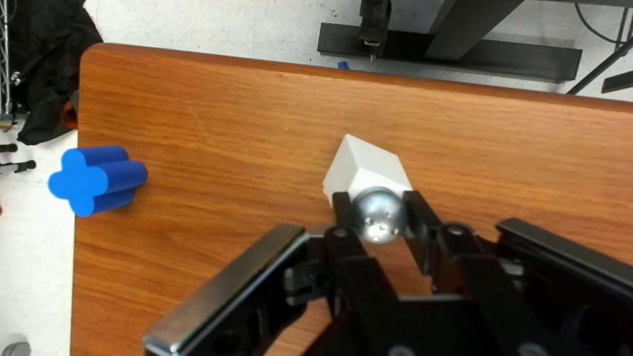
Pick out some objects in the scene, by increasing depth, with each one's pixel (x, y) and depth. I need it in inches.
1. white block: [358, 165]; 7.0 in
2. blue flower-shaped block: [93, 180]; 8.9 in
3. black metal stand: [455, 40]; 27.5 in
4. black fabric bag: [48, 39]; 38.7 in

